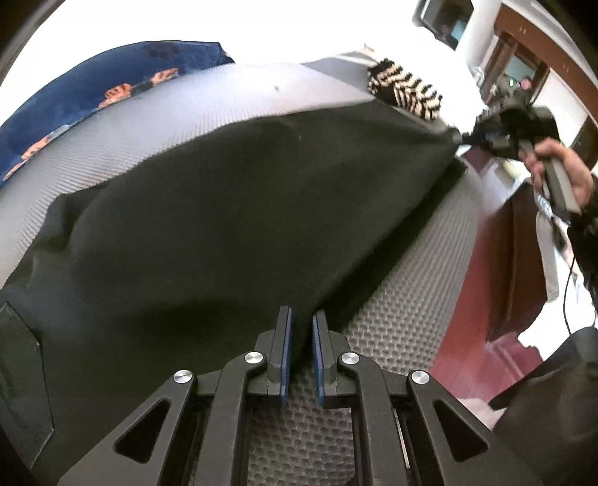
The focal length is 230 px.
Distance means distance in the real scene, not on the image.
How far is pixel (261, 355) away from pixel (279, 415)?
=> About 5.7 centimetres.
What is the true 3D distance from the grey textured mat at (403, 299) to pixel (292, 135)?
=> About 18.8 centimetres.
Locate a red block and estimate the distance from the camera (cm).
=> Not visible.
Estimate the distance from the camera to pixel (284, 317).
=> About 10.4 centimetres.
